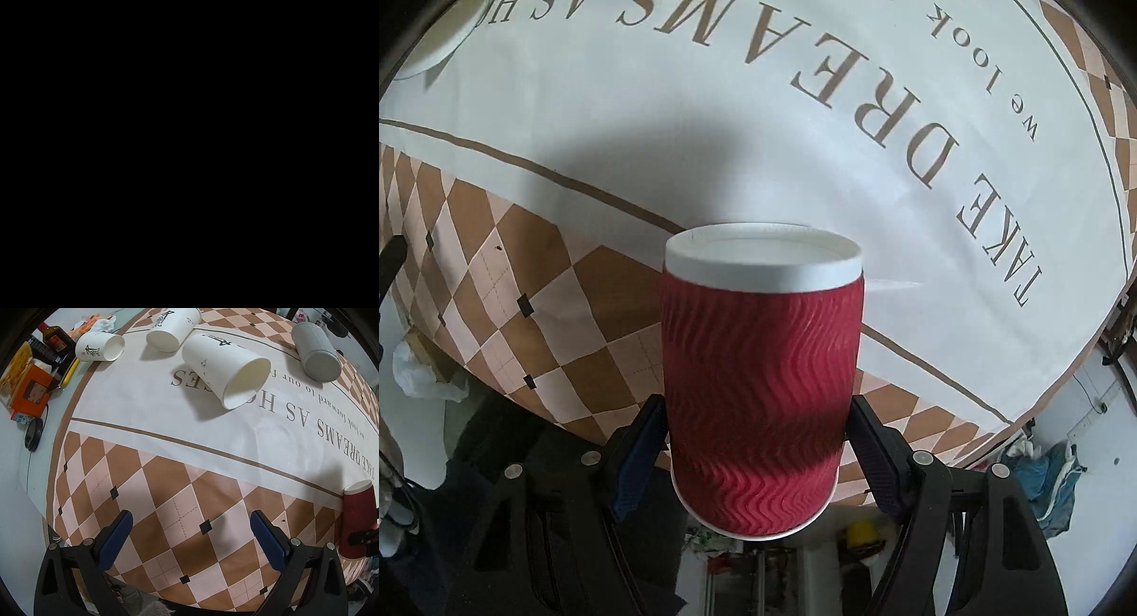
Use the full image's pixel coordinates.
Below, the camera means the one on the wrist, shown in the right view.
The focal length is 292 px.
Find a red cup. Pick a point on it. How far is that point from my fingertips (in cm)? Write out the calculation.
Where the fingertips would meet: at (758, 399), depth ≈ 12.9 cm
Red cup: at (763, 379), depth ≈ 7.4 cm
Ahead = object depth − fingertip depth = 7.4 − 12.9 = -5.5 cm
Right of the fingertips ≈ 0.1 cm
Down from the fingertips ≈ -2.1 cm
Distance = √(ahead² + right² + down²) = √((-5.5)² + 0.1² + (-2.1)²) = 5.9 cm
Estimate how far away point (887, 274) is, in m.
0.126
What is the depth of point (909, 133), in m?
0.087
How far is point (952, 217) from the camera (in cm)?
10.6
